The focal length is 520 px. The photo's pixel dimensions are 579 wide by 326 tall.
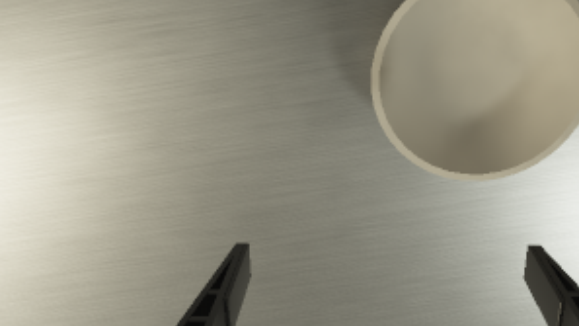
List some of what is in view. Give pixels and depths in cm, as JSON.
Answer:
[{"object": "bowl", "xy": [484, 71], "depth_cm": 19.9}]

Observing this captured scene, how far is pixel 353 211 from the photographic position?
239mm

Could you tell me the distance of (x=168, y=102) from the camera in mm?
225

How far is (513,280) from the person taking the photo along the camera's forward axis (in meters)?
0.246

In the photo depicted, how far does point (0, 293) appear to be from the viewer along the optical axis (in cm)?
27.8
